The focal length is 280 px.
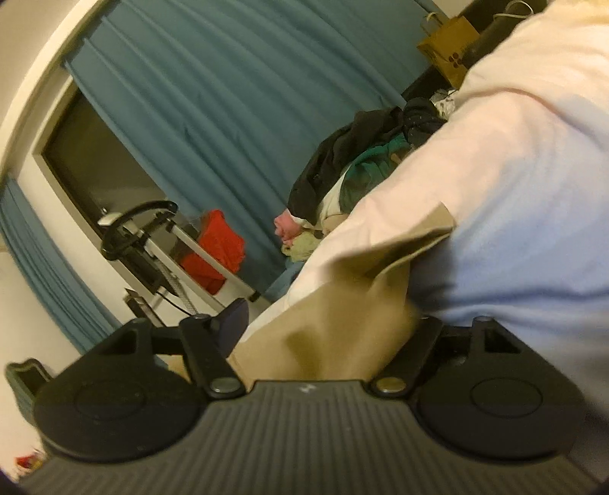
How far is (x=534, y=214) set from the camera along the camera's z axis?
91 millimetres

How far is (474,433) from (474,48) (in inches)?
33.49

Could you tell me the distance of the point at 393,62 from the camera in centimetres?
115.2

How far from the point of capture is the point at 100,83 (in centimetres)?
107.2

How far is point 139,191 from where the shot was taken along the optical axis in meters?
1.432

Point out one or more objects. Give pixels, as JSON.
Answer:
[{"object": "sleeve", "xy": [415, 232]}]

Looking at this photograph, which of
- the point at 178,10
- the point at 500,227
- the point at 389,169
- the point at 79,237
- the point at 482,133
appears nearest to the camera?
the point at 500,227

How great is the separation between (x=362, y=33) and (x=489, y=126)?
133.5cm

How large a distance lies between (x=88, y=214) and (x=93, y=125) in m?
0.584

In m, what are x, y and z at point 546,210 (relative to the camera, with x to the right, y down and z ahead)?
(0.098, -0.011, 0.086)

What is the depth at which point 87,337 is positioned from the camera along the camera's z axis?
1.322 metres

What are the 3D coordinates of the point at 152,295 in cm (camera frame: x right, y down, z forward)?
(-92.0, 34.3, 146.6)

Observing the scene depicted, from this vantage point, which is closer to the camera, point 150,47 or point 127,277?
point 150,47

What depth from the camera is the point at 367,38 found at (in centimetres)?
112.2

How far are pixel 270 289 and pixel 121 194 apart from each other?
1146 mm

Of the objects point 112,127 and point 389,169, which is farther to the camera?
point 112,127

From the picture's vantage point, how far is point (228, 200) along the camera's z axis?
1.223 meters

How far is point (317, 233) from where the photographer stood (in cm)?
98.8
